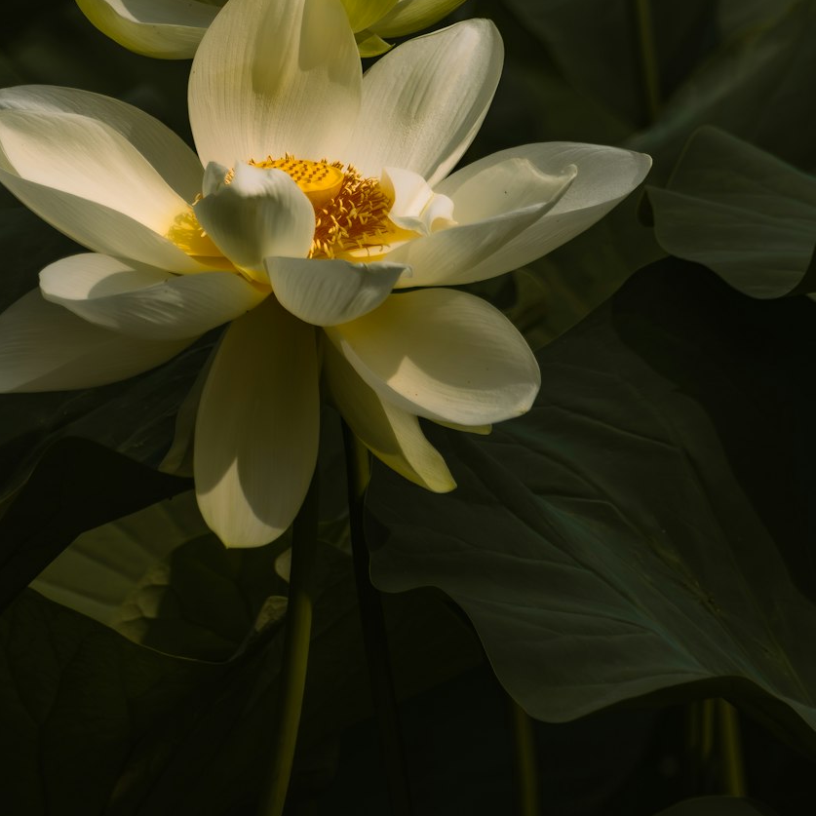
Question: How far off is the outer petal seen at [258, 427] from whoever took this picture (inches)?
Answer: around 26.0in

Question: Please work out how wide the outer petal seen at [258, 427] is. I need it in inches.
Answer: around 1.4in

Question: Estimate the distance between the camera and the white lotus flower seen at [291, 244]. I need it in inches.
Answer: around 25.3in

